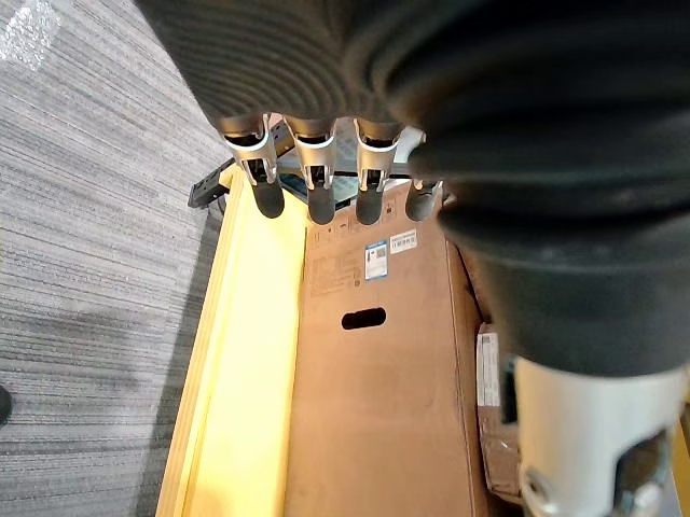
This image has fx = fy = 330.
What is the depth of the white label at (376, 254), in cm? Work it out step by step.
True span ≈ 5.9 cm
Endpoints: (376, 242), (376, 278)
Span in the image = 278 − 242 = 36 px
Depth = focal length × true span ÷ span in the image = 330 × 5.9 ÷ 36 = 54.1 cm
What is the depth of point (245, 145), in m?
0.116
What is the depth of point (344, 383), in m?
0.471
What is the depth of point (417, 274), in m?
0.458
